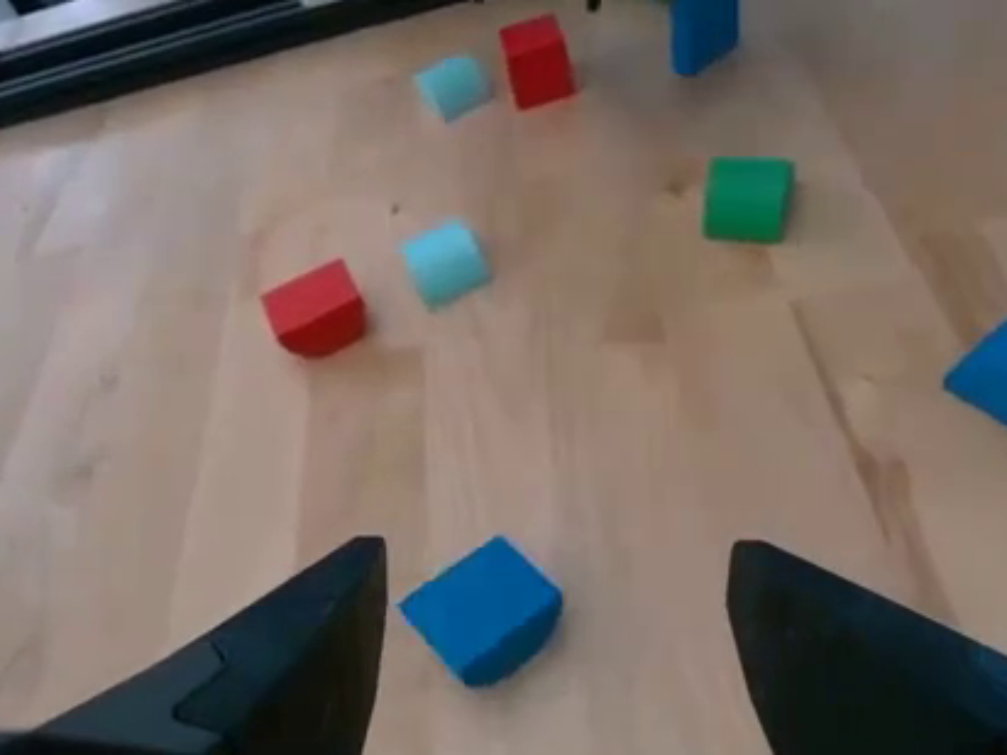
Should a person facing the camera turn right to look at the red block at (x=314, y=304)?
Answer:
yes
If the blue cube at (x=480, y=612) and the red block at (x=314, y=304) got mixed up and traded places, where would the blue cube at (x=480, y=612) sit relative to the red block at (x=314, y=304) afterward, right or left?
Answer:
left
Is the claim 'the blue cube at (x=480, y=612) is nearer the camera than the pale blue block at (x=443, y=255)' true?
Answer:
yes
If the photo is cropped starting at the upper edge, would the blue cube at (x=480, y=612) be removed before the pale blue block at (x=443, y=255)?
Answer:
no
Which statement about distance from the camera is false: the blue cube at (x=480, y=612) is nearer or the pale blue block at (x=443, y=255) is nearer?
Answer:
the pale blue block is nearer
